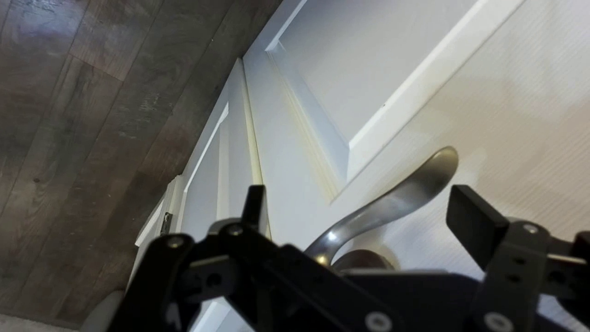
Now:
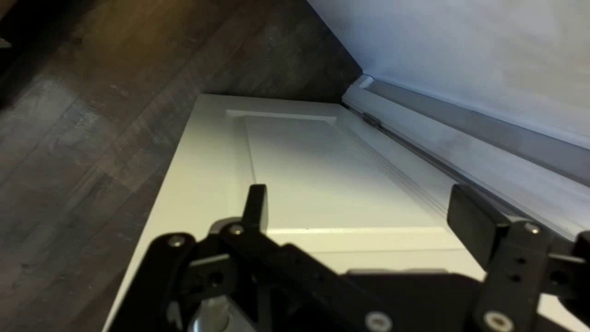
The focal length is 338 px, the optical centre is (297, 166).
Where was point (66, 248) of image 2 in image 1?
[71, 156]
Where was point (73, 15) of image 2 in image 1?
out of view
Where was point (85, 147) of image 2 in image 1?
[52, 31]
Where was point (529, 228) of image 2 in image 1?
on the gripper
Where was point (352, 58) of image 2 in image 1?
out of view
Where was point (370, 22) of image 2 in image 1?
out of view
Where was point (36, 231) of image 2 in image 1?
[35, 141]
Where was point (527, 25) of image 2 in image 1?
out of view
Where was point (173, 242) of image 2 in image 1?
on the gripper
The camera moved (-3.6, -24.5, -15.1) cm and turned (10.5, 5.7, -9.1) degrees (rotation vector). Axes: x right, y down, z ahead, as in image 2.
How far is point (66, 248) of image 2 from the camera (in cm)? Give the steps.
Same point in image 1: (71, 156)
Lens distortion: small
With the camera's turn undone = (71, 156) rotated by (-10.5, -5.7, 9.1) degrees = (18, 178)
Shift in y = 178 - 248 = -70 px
Pixels from centre = 178 - 166 = 12 px
Depth = (focal length * move down - pixels from centre * move ahead) / shift = (338 * (-24.5) - 12 * (-15.1)) / (-70) = (-8281 - (-181.2)) / (-70) = -8099.8 / (-70) = 115.7 cm
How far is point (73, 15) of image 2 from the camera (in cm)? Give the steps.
Same point in image 1: out of view, so can't triangulate
Estimated depth ~ 93.0 cm
